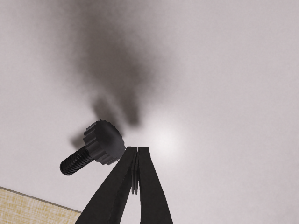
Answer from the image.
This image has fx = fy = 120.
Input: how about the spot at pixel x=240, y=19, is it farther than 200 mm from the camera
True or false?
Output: False.
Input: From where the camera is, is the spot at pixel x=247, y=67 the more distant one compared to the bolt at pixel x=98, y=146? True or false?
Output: True.
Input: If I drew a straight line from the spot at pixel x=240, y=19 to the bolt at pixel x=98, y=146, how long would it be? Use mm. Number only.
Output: 189
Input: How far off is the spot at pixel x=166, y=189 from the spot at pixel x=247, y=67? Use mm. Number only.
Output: 192
